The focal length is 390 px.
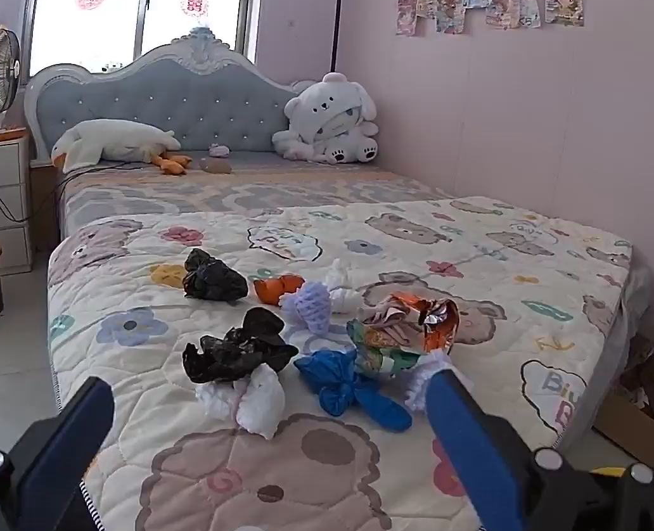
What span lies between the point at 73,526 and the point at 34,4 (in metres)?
2.561

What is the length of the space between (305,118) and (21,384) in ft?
6.810

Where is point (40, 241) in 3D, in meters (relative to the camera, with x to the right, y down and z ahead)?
(-1.566, -0.139, 1.730)

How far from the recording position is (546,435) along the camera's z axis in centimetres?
34.9

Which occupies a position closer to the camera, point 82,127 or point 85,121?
point 82,127

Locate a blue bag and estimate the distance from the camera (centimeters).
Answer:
[350,383], 34.6 centimeters

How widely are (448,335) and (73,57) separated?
2.447 m

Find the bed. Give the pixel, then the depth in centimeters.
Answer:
[553,282], 80.1 centimeters

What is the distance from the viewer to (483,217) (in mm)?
1421

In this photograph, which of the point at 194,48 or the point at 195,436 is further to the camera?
the point at 194,48

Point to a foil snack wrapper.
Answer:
(402, 326)

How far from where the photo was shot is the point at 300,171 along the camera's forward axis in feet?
6.308

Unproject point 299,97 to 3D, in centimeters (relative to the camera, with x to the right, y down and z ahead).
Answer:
(-14.8, -105.8, 229.3)

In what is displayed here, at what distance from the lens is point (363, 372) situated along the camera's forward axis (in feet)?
1.129

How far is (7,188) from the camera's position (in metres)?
1.334

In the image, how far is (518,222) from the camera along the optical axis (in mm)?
1447

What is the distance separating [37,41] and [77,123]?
26.78 inches

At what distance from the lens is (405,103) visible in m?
2.227

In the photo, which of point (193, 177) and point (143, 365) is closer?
point (143, 365)

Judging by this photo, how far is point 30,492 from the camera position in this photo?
52 millimetres
